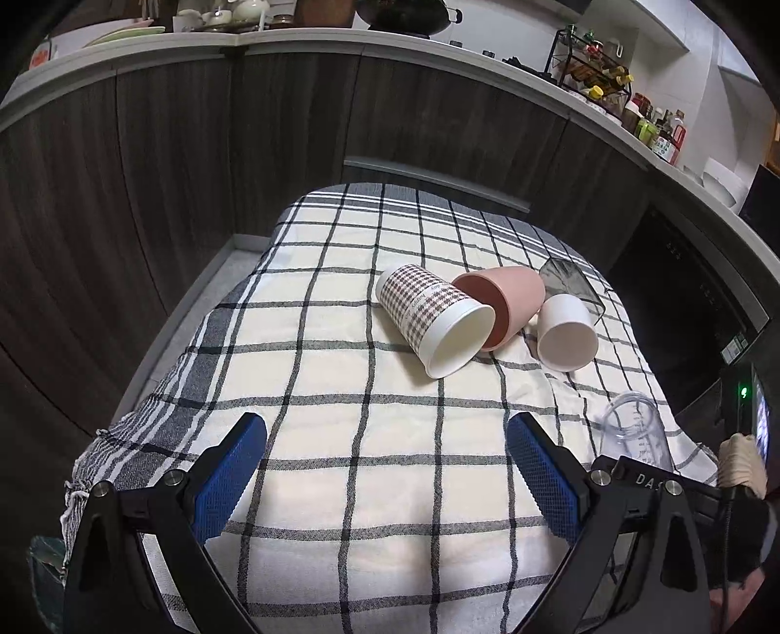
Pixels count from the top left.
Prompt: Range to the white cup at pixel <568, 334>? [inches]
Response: 10.3 in

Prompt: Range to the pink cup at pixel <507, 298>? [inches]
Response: 9.3 in

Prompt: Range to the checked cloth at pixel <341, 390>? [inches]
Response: 9.0 in

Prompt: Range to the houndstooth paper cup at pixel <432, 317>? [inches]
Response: 8.7 in

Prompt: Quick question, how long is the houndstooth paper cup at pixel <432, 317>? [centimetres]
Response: 10.2 cm

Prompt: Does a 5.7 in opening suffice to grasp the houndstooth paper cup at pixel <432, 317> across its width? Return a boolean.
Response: true

